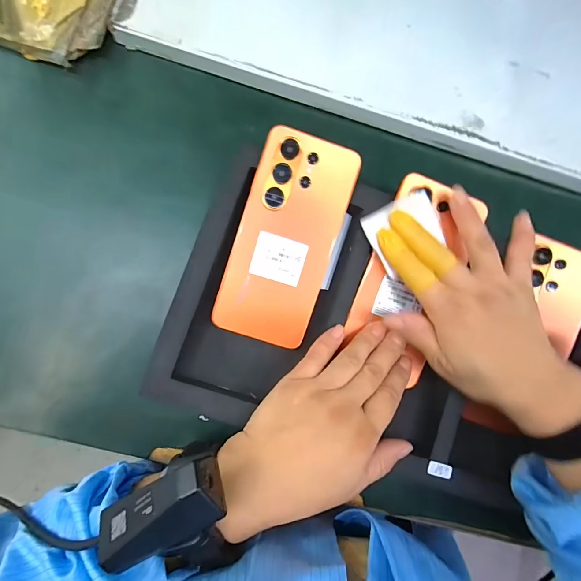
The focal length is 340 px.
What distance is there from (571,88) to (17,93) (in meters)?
0.509

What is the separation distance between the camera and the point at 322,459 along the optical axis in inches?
8.76

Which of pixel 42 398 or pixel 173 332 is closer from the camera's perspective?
pixel 173 332

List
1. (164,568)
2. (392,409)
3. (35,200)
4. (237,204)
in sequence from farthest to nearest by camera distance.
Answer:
(35,200)
(237,204)
(392,409)
(164,568)

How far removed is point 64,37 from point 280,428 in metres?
0.365

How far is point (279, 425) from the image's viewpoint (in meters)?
0.230

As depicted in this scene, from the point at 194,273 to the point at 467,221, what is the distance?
0.711 feet

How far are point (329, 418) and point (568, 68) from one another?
15.81 inches

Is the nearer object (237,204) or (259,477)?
(259,477)

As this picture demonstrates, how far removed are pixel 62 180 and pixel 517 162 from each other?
420mm

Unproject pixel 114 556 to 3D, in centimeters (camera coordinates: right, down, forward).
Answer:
(-9.2, 14.0, 17.6)

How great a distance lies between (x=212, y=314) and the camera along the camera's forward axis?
27.1 cm

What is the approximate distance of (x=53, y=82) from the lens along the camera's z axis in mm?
295

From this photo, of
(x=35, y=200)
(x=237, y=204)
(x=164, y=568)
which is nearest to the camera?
(x=164, y=568)

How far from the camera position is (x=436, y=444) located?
10.90 inches

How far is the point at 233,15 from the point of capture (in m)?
0.302

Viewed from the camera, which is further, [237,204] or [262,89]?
[262,89]

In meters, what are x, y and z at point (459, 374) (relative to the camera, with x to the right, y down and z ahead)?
(0.122, 0.061, 0.244)

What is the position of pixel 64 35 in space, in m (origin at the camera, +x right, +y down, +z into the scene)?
(-0.192, -0.216, 0.286)

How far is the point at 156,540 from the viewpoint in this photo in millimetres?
181

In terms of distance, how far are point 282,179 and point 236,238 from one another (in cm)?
6.0

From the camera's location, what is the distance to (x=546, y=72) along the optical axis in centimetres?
32.6

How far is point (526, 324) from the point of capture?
244 mm
